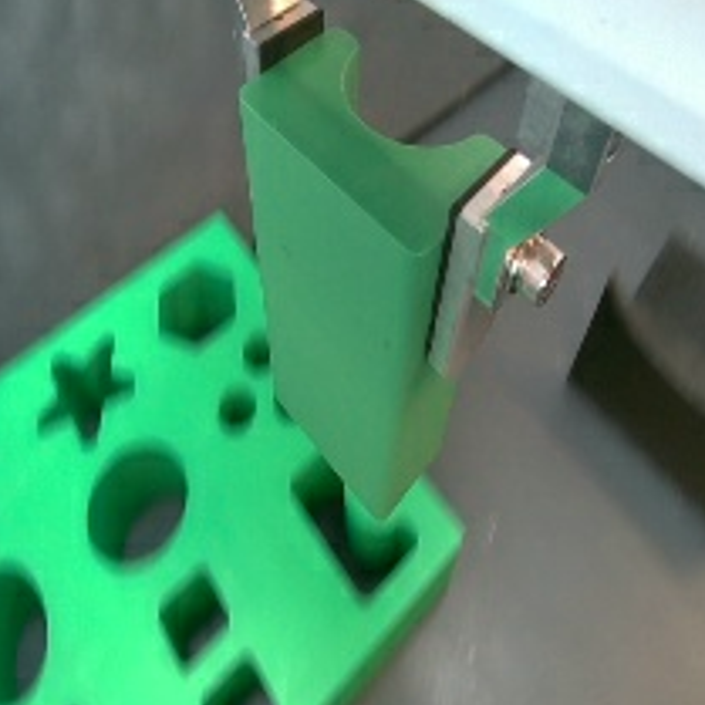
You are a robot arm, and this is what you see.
From the camera, how far is the green board at <62, 615>? No need to be exact.

Roughly 24 centimetres from the viewpoint.

Work out how far the spot at <193, 126> is from the camera's viewpoint. No need to be exact.

It's 38 centimetres away.

Please tell me the depth of the spot at <136, 379> as seen from the camera. No need to be exact.

Around 30 centimetres.

Say the depth of the spot at <369, 173>. No need to be exact.

Estimated at 13 centimetres.

For the spot at <231, 656> and the spot at <588, 403>, whose distance to the camera is larger?

The spot at <588, 403>.

Please tell me the depth of the spot at <72, 463> as seen from the camera. No need to be exact.

Maybe 28 centimetres.

